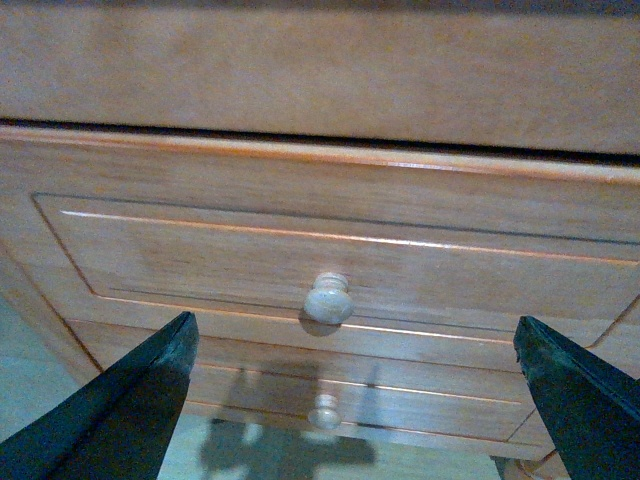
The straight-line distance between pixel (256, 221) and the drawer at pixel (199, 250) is 3.7 cm.
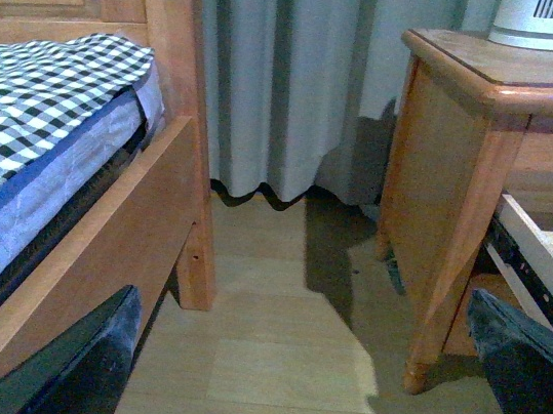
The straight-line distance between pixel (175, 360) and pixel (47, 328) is 46.7 cm.
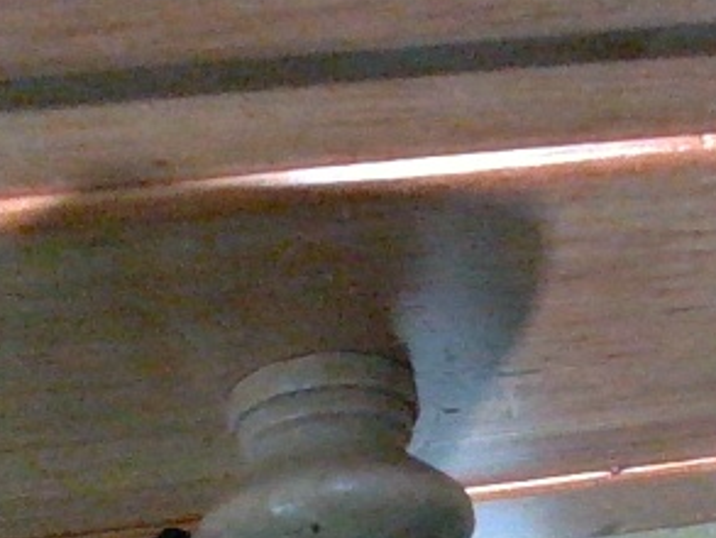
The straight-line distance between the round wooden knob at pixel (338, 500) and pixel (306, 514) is 0.3 cm.
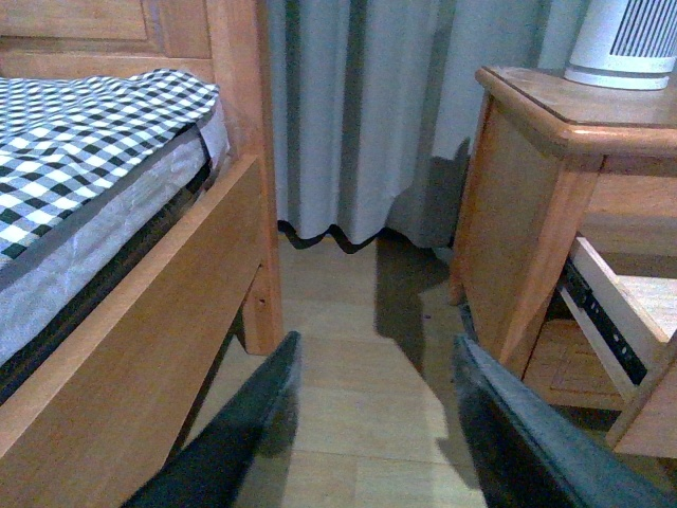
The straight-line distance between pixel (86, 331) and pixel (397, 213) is 93.4 cm.
